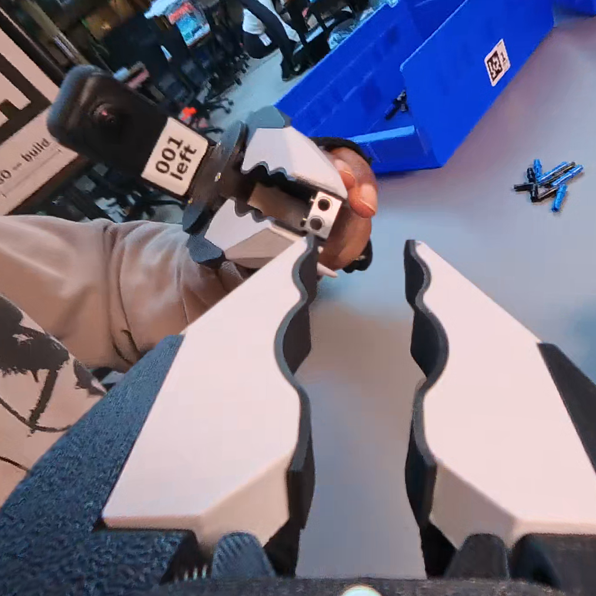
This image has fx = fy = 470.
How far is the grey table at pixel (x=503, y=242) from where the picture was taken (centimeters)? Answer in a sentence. In this image, the depth of the grey table at pixel (x=503, y=242) is roughly 31.1 centimeters.
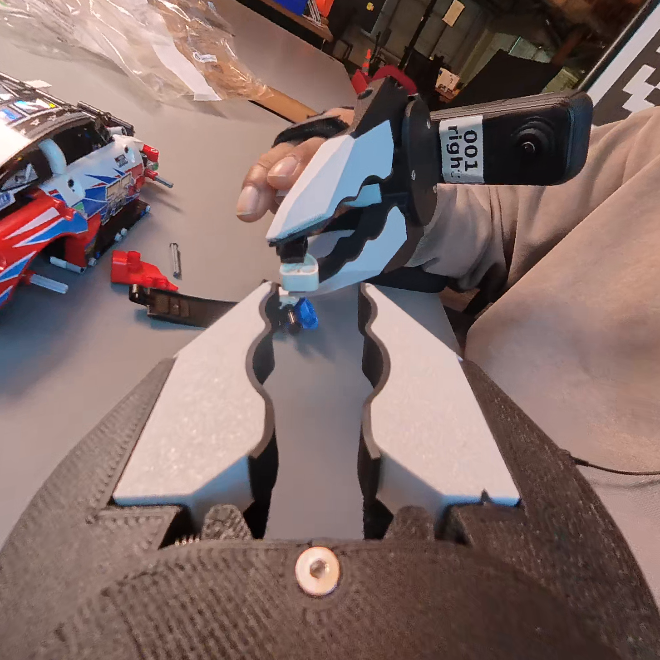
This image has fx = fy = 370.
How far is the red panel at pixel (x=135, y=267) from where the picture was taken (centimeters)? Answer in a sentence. In this image, the depth of the red panel at pixel (x=135, y=267) is roughly 22.6 centimeters.
